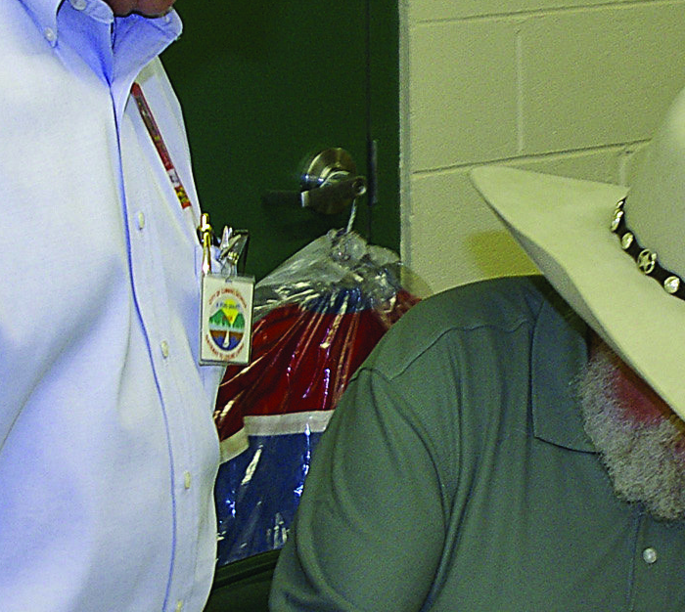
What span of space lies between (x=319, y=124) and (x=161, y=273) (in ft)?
4.40

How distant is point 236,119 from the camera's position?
8.51 feet

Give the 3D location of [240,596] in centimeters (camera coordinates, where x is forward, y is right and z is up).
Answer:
(176, -11, -30)

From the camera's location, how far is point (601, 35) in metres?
2.94

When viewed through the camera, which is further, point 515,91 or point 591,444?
point 515,91

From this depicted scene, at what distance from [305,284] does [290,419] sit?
217 mm

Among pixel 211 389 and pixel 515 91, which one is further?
pixel 515 91

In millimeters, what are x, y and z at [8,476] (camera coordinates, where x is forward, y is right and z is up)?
(1220, -240, -123)

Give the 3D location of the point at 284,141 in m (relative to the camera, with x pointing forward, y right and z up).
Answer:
(2.65, -0.09, 0.26)

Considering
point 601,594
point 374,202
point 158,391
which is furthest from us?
point 374,202

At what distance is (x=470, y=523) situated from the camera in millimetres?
1710

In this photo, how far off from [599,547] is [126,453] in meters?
0.64

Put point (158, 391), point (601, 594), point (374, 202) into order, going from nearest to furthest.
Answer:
point (158, 391) → point (601, 594) → point (374, 202)

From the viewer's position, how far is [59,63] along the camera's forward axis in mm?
1291

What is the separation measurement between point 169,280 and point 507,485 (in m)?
0.50

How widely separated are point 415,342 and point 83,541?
612mm

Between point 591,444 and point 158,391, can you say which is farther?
point 591,444

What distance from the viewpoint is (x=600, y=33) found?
2.94 metres

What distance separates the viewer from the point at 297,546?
1.71 metres

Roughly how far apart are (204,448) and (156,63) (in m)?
0.42

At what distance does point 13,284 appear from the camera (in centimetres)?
117

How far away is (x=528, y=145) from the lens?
287cm

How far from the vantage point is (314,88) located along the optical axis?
2661mm
